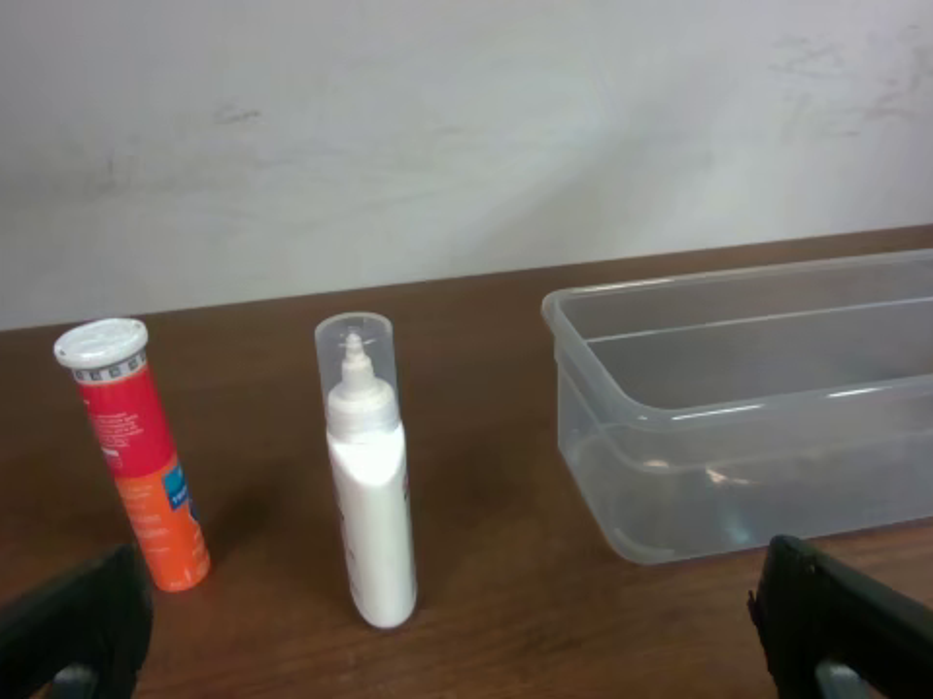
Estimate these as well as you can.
the white bottle near (364, 416) lateral side	left
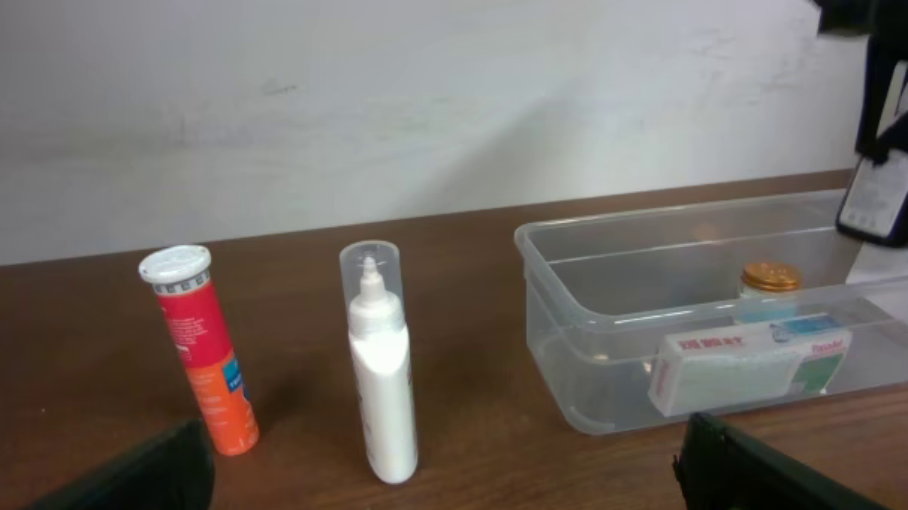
the container near (633, 271) lateral side	right
